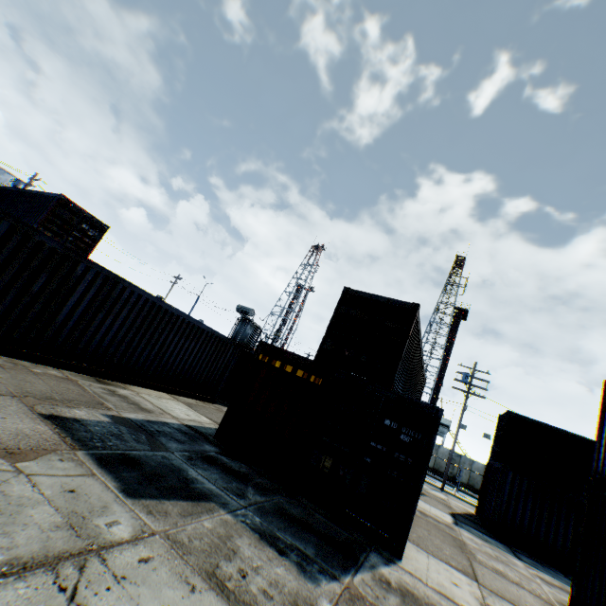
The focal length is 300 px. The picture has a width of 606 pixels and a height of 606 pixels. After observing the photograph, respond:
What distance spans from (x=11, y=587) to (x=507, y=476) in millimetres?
17773

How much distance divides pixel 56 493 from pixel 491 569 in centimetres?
1030

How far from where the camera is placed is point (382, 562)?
17.6 ft

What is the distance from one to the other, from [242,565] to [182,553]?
755mm

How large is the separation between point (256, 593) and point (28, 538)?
224cm

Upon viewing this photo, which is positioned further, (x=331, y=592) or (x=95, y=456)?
(x=95, y=456)

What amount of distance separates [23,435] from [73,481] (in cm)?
126

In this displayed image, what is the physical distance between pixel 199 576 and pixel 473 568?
7.73m

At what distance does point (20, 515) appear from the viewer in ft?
9.33

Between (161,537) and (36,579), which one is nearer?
(36,579)

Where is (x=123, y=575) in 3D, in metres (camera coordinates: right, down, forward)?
(-1.60, 2.43, 2.71)

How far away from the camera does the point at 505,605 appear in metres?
5.99

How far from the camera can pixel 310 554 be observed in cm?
454

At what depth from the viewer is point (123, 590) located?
101 inches

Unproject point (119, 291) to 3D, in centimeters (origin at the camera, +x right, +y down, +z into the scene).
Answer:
(-564, -36, 932)

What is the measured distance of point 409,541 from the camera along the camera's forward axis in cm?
727

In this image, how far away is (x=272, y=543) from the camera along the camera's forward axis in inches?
171

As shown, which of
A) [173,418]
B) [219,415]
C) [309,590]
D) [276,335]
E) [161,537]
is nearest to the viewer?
[161,537]

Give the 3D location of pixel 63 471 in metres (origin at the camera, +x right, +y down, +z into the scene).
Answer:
(-3.03, 2.13, 3.83)

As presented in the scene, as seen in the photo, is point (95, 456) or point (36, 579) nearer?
point (36, 579)

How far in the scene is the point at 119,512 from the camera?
352 cm

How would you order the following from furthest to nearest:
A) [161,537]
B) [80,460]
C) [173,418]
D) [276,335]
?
[276,335] → [173,418] → [80,460] → [161,537]

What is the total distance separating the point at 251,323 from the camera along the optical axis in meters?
29.9
